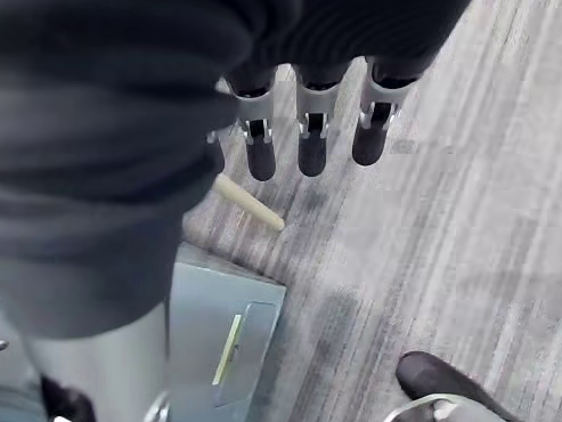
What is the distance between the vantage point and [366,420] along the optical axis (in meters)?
0.486

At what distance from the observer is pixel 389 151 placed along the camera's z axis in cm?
59.6

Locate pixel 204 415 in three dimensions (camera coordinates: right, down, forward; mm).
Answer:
(-92, 247, 421)

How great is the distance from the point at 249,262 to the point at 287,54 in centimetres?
54.9

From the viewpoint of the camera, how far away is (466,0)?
8.1 centimetres

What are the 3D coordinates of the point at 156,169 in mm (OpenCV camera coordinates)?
(-20, -7, 56)

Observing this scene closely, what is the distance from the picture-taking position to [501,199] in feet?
1.692

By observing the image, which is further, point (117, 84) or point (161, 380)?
point (161, 380)

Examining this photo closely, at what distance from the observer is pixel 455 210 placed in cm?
53.2

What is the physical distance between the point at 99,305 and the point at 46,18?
0.042 metres

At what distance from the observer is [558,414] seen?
423 millimetres

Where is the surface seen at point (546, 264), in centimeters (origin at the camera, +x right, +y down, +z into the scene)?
(33.2, 6.7, 47.5)

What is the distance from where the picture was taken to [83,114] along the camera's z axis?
4.6 centimetres

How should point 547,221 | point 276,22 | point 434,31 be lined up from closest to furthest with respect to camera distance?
point 276,22, point 434,31, point 547,221

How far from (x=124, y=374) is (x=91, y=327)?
14mm

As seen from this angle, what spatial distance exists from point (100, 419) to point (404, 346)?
49.7cm

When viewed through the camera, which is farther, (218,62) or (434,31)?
(434,31)

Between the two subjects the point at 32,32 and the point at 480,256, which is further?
the point at 480,256

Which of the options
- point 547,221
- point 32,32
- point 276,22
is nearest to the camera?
point 32,32

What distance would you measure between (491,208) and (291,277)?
30.0cm

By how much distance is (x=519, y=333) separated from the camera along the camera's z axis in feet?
1.514

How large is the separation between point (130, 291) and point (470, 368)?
51.8cm

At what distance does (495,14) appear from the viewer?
1.975 feet
